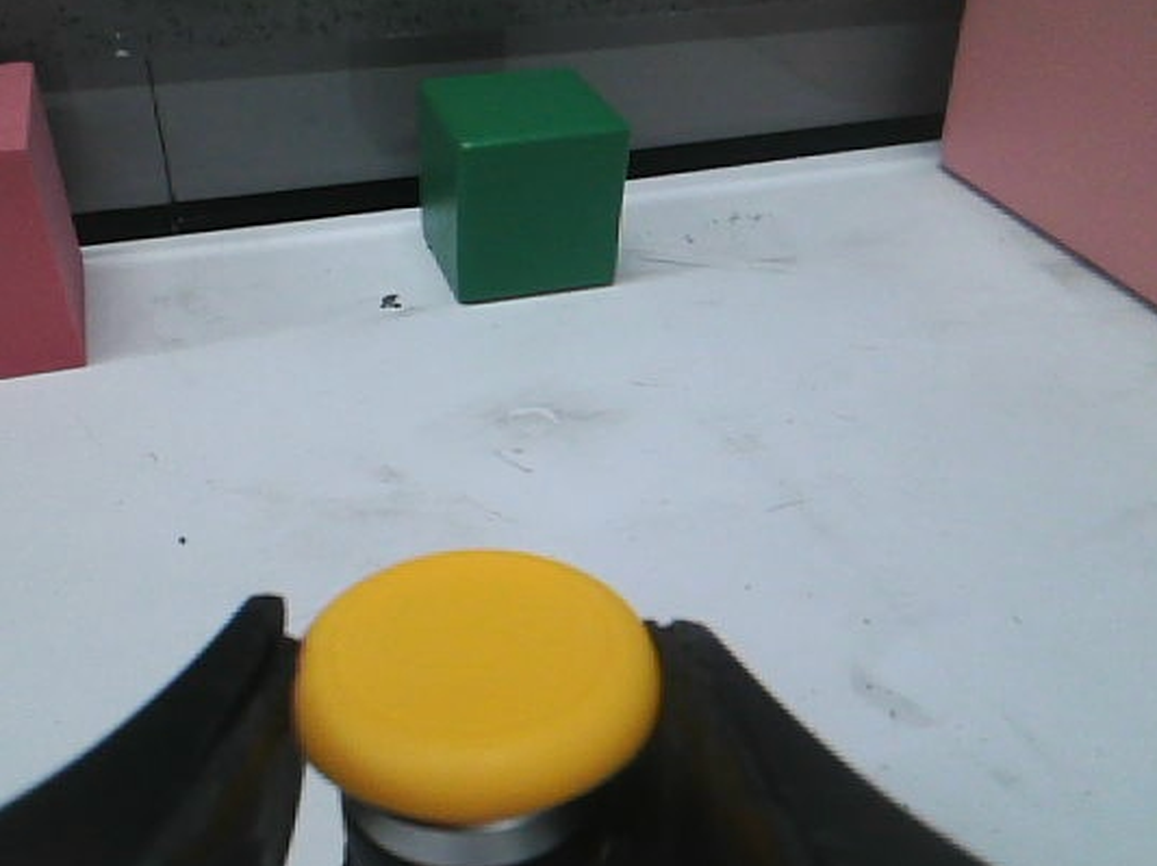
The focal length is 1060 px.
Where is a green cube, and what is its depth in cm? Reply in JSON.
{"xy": [524, 148], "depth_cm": 28.2}
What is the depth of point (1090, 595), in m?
0.221
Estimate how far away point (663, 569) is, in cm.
22.4
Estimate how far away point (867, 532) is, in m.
0.235
